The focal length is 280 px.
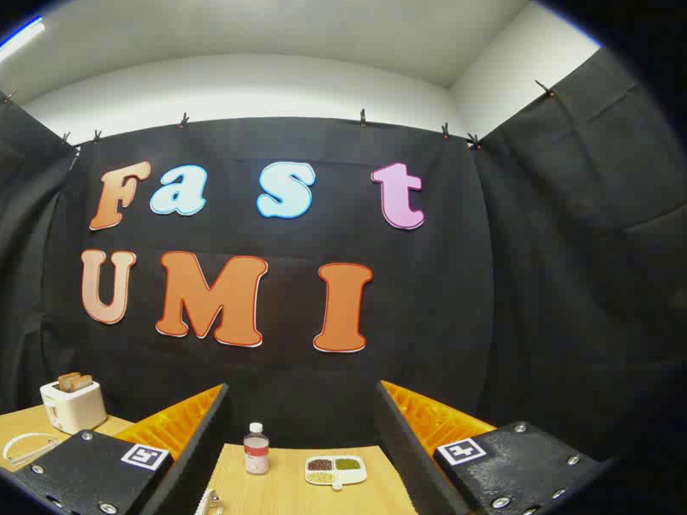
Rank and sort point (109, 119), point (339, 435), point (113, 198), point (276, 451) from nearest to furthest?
point (276, 451)
point (339, 435)
point (113, 198)
point (109, 119)

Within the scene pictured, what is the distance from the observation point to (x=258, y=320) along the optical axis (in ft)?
2.490

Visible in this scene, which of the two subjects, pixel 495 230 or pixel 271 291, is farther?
pixel 495 230

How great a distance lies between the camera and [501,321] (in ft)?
2.697

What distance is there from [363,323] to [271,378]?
324 millimetres

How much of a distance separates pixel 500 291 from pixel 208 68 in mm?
1987

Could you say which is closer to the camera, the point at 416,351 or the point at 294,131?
the point at 416,351

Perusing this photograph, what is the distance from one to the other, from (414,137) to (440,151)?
12.4 cm

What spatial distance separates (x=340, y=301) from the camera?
31.76 inches

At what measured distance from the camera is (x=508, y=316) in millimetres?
797

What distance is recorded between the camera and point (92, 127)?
3.098 feet

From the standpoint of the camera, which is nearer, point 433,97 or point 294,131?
point 294,131

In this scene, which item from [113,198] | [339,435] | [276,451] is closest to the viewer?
[276,451]

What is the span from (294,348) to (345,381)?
189mm

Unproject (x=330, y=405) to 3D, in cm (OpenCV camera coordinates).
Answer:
(-2.2, 49.7, 71.6)

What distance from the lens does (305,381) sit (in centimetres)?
72.9

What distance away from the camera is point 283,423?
0.680 meters

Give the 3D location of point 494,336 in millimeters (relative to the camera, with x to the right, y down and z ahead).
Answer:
(530, 296, 832)

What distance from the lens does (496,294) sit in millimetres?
875

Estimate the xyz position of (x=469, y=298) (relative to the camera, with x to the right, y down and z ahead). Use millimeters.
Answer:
(424, 147, 863)

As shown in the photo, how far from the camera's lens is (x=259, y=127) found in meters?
0.965

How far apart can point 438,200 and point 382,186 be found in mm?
211

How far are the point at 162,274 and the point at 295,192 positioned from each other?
1.749 feet
